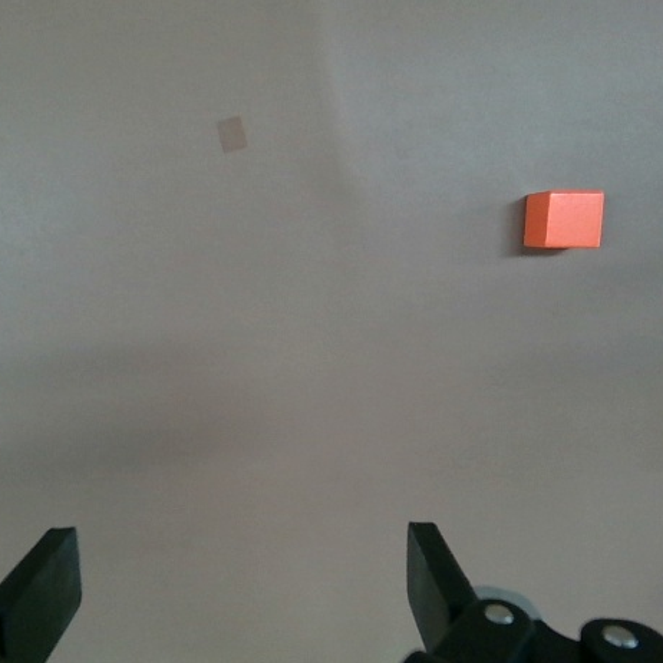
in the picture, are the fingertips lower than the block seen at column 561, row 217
yes
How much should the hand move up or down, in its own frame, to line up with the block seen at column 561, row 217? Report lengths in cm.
up: 12.8
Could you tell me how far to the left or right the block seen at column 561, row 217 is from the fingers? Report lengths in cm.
right: 25.6
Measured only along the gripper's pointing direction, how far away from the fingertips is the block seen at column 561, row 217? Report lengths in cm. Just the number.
33.4
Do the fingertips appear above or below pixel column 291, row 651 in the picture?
above
